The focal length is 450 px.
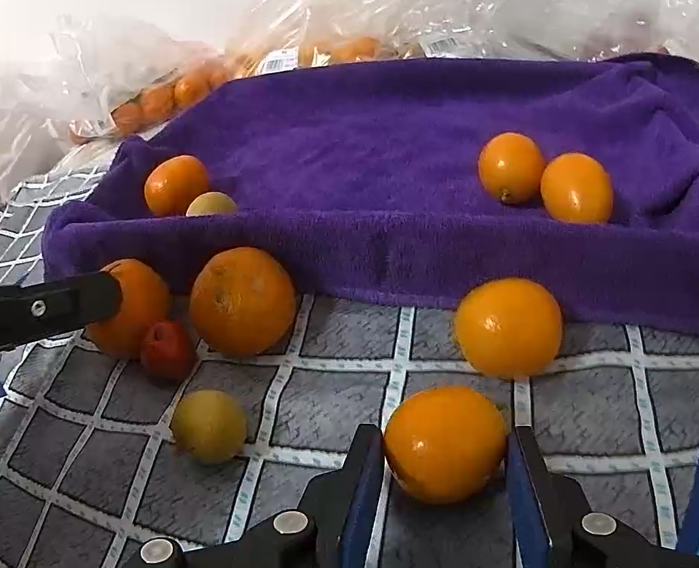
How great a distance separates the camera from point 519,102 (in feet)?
0.92

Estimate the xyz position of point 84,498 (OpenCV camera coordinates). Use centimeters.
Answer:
(-10.4, 7.4, 13.3)

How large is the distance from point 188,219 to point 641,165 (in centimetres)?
22.0

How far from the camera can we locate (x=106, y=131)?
1.375ft

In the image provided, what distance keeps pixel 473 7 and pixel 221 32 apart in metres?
0.32

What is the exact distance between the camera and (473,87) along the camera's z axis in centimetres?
29.2

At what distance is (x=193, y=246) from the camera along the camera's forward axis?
188 mm

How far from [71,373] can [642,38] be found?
428 mm

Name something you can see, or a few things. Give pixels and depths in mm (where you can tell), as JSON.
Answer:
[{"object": "purple towel", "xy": [361, 134], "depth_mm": 288}, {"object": "loose orange", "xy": [442, 467], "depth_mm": 101}, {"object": "yellow fruit", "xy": [210, 427], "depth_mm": 131}, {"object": "pale fruit", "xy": [210, 205]}, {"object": "small red fruit", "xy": [166, 346], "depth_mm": 164}]

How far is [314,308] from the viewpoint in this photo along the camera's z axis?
0.18 metres

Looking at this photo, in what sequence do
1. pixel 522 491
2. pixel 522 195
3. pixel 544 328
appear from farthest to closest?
1. pixel 522 195
2. pixel 544 328
3. pixel 522 491

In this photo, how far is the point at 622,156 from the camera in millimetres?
210

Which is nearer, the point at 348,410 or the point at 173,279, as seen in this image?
the point at 348,410

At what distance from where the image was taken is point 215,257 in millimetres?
169

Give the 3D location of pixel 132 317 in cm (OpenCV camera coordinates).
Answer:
(-9.0, 1.2, 17.0)

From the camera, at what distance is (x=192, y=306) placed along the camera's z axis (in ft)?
0.54

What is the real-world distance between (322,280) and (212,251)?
5.0cm

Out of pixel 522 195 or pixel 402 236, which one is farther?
pixel 522 195
